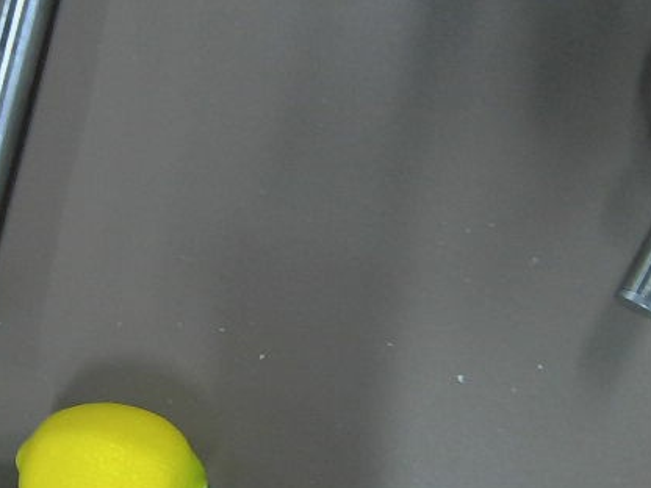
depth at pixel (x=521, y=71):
34.7 cm
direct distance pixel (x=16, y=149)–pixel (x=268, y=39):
14.5 cm
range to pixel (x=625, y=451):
33.8 cm
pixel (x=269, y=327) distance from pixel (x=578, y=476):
16.0 cm
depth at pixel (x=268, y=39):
36.3 cm
